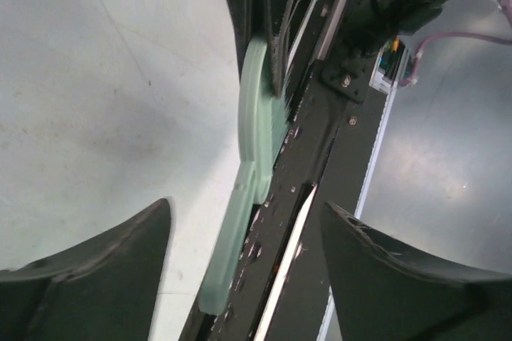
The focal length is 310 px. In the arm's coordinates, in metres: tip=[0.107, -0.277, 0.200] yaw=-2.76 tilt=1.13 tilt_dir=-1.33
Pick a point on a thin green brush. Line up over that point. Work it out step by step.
Thin green brush: pixel (263, 108)
Spot straight below the gripper: (195, 227)
Gap right in the image: about 0.011 m
Gap up in the image: about 0.056 m
Image right, in the arm's axes = (cos(yaw), sin(yaw)) = (cos(-2.76), sin(-2.76)) = (-0.928, -0.372)
Image up, in the arm's axes = (-sin(yaw), cos(yaw)) = (0.372, -0.928)
Move = gap right * image right + gap up * image up = 0.011 * (-0.928, -0.372) + 0.056 * (0.372, -0.928) = (0.011, -0.056) m
Goal = tip + move = (0.107, -0.277) + (0.011, -0.056) = (0.118, -0.333) m
Distance to move = sqrt(0.011^2 + (-0.056)^2) = 0.057 m
Already lined up (within 0.02 m)? 0.057 >= 0.02, so no
